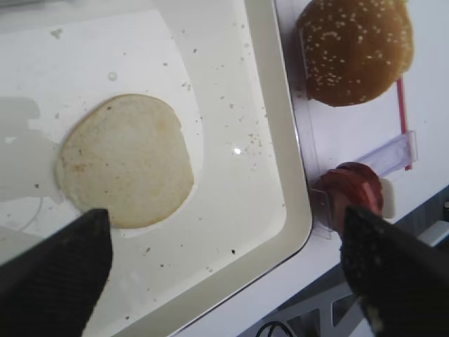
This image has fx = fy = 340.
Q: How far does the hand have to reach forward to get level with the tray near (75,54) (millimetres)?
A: 117mm forward.
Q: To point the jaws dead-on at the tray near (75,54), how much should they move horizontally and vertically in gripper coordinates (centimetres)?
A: Go 9.1cm left and 4.9cm up.
